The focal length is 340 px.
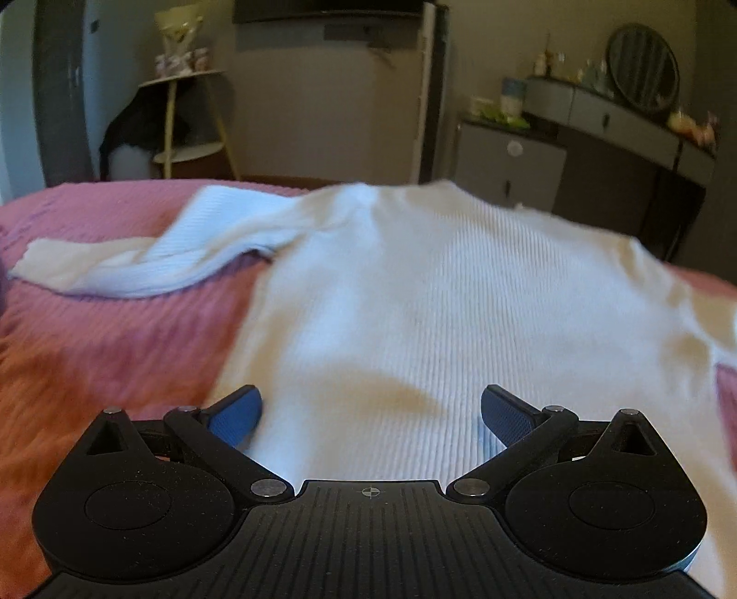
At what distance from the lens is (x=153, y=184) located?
44.0 centimetres

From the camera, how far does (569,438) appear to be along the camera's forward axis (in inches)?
3.14

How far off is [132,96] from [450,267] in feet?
8.013

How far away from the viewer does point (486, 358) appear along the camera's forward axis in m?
0.217

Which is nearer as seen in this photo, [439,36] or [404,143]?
[439,36]

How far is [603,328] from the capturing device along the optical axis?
0.243 meters

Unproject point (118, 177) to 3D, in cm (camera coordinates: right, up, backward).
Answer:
(-141.7, 71.2, -147.3)

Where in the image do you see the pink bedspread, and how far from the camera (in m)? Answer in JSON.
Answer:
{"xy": [106, 331], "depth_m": 0.202}

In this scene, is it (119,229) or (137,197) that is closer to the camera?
(119,229)

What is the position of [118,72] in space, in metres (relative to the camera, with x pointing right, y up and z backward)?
(-1.684, 1.551, -1.443)

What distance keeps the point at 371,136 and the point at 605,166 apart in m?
1.204

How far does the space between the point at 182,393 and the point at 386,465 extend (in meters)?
0.119

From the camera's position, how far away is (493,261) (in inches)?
11.81

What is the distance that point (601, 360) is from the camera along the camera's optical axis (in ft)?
0.709

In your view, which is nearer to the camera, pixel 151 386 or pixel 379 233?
pixel 151 386

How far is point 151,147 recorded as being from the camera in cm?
146.0

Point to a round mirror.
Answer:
[642, 69]

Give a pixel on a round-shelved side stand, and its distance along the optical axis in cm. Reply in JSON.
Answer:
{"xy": [188, 153], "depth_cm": 150.4}

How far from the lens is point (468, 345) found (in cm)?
22.5

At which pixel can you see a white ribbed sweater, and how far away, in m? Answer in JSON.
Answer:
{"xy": [437, 295], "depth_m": 0.265}

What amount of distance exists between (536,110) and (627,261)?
108.5 cm

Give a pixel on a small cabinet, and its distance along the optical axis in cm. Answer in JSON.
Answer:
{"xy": [511, 166], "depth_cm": 110.2}
